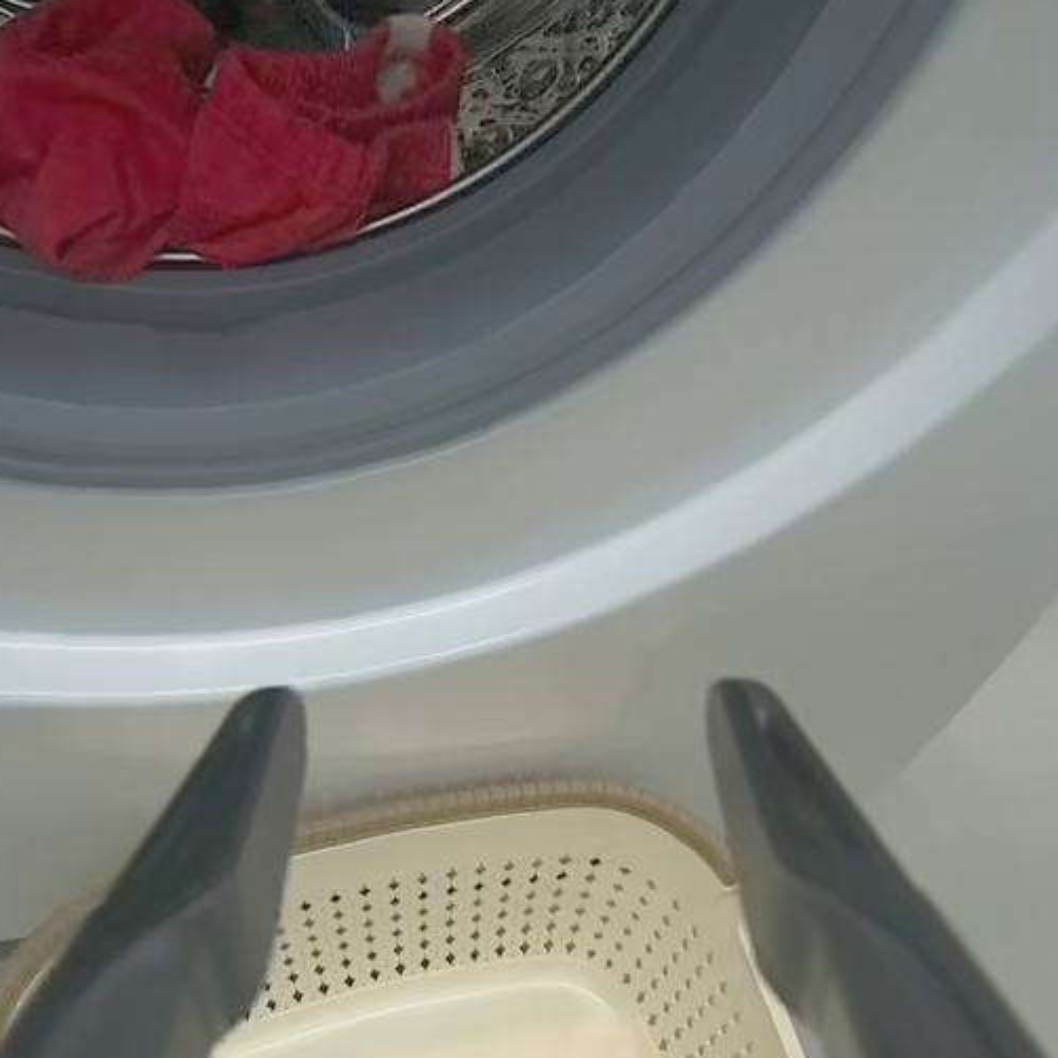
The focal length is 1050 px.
Question: Suppose the arm on whichever side of the frame is closer handles the red garment at <327, 125>. Is that the right-side arm?
Answer: No.

Question: If the left and right halves of the photo were swapped, would the red garment at <327, 125> end up in the left half?
Answer: No.

